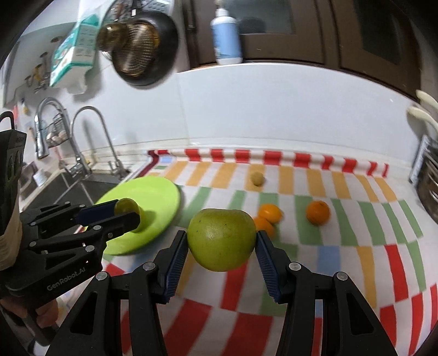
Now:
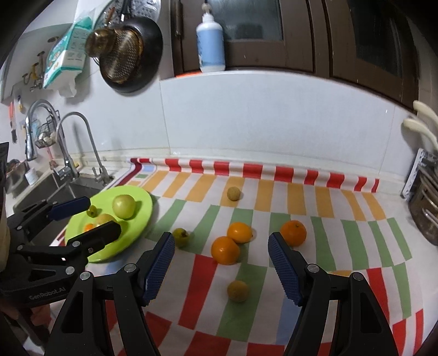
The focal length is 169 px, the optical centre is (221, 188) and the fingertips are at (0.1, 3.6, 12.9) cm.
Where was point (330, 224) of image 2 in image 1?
[348, 204]
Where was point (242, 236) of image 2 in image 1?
[273, 216]
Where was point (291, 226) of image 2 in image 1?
[316, 206]
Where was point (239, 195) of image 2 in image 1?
[262, 181]
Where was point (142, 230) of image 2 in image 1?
[171, 218]
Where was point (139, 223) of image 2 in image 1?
[166, 212]
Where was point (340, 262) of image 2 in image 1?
[361, 238]
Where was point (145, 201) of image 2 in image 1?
[169, 190]
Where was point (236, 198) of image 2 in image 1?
[260, 183]
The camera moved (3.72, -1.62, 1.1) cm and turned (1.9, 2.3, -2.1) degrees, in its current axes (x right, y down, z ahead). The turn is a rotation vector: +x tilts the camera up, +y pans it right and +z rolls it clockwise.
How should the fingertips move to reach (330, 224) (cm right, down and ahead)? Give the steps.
Match in image 1: (348, 204)
Lens distortion: too large to triangulate
Depth by eye ≈ 26.3 cm
Right of the camera ≈ 20.4 cm
Down from the camera ≈ 6.7 cm
Offset = (right, down, depth) - fingertips = (20.4, 6.7, 26.3) - (0.1, 3.6, 12.9) = (20.3, 3.1, 13.4) cm
Between the fingers? no
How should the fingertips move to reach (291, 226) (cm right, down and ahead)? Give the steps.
Match in image 1: (316, 206)
Lens distortion: too large to triangulate
Depth by eye ≈ 23.2 cm
Right of the camera ≈ 10.4 cm
Down from the camera ≈ 5.7 cm
Offset = (right, down, depth) - fingertips = (10.4, 5.7, 23.2) - (0.1, 3.6, 12.9) = (10.3, 2.1, 10.3) cm
Between the fingers? no
